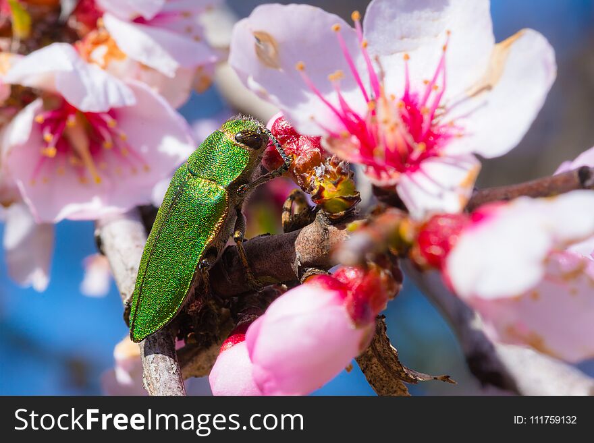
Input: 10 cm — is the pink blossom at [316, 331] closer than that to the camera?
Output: Yes.
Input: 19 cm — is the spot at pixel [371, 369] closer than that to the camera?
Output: Yes.
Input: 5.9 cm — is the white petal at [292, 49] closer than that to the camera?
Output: No.
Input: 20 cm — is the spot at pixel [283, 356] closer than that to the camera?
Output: Yes.
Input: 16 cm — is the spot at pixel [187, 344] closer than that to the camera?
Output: Yes.
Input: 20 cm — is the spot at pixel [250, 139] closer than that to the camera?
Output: Yes.
